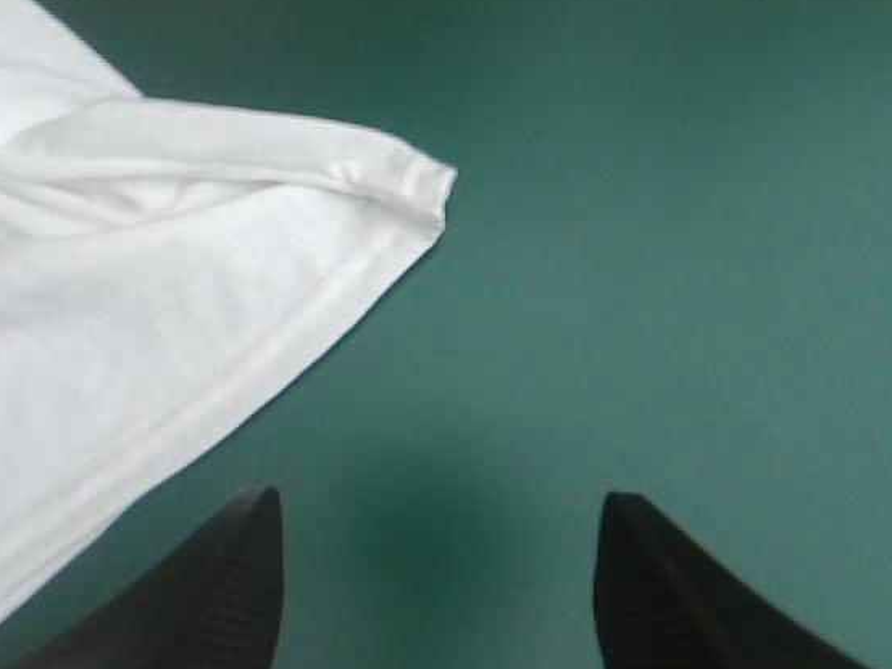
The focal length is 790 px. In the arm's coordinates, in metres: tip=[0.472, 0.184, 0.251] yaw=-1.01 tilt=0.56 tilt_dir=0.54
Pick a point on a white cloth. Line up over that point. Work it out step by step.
White cloth: at (136, 263)
Spot straight below the gripper: (425, 519)
Gap right in the picture ≈ -0.105 m
Gap up in the picture ≈ 0.086 m
Picture right, in the arm's axes = (cos(yaw), sin(yaw)) = (cos(-1.01), sin(-1.01)) = (0.532, -0.847)
Picture up, in the arm's axes = (-sin(yaw), cos(yaw)) = (0.847, 0.532)
Move = gap right × picture right + gap up × picture up = -0.105 × (0.532, -0.847) + 0.086 × (0.847, 0.532) = (0.017, 0.135) m
Goal = tip + move = (0.472, 0.184) + (0.017, 0.135) = (0.489, 0.319) m
Distance to move = √(0.017² + 0.135²) = 0.136 m
Already lined up (within 0.02 m)? 0.136 ≥ 0.02, so no
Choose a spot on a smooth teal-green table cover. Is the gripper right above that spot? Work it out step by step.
Smooth teal-green table cover: at (678, 299)
Spot straight below the gripper: (425, 519)
Gap right in the picture ≈ 0.090 m
Gap up in the picture ≈ 0.081 m
Picture right, in the arm's axes = (cos(yaw), sin(yaw)) = (cos(-1.01), sin(-1.01)) = (0.532, -0.847)
Picture up, in the arm's axes = (-sin(yaw), cos(yaw)) = (0.847, 0.532)
Move = gap right × picture right + gap up × picture up = 0.090 × (0.532, -0.847) + 0.081 × (0.847, 0.532) = (0.116, -0.033) m
Goal = tip + move = (0.472, 0.184) + (0.116, -0.033) = (0.588, 0.151) m
Distance to move = √(0.116² + (-0.033)²) = 0.121 m
Lined up (within 0.02 m)? 0.121 ≥ 0.02, so no
